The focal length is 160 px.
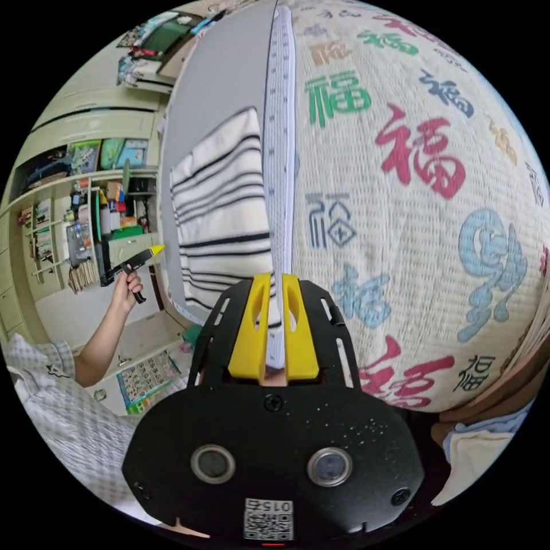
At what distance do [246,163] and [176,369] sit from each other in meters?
1.807

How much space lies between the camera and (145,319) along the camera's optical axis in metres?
2.065

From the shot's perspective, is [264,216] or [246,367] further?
[264,216]

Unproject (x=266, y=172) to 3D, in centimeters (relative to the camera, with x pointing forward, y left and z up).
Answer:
(19.8, 1.4, 15.0)

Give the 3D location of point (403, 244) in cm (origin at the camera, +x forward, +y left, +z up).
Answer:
(14.7, -14.4, 4.0)

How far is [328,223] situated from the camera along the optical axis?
0.187 meters

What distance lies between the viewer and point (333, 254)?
19.8 cm

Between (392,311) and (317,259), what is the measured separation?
0.400ft

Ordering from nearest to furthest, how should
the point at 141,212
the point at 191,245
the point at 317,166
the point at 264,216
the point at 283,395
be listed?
the point at 283,395 → the point at 317,166 → the point at 264,216 → the point at 191,245 → the point at 141,212

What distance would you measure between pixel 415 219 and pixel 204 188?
33.8 cm

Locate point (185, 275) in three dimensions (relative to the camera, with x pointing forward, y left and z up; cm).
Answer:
(38.3, 23.8, 1.0)

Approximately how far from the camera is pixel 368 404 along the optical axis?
4.1 centimetres

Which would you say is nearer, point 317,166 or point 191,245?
point 317,166

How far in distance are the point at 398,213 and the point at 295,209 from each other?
12.6 centimetres

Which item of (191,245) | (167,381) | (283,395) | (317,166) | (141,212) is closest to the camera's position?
(283,395)

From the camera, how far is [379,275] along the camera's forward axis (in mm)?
174

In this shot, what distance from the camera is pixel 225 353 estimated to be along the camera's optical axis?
0.065m

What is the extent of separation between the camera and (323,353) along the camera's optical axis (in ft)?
0.214

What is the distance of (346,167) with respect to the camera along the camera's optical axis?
0.150m

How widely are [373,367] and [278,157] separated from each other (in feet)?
1.100

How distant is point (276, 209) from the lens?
0.690 ft

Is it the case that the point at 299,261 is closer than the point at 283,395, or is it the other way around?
the point at 283,395

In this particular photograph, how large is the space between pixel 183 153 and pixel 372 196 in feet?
1.394
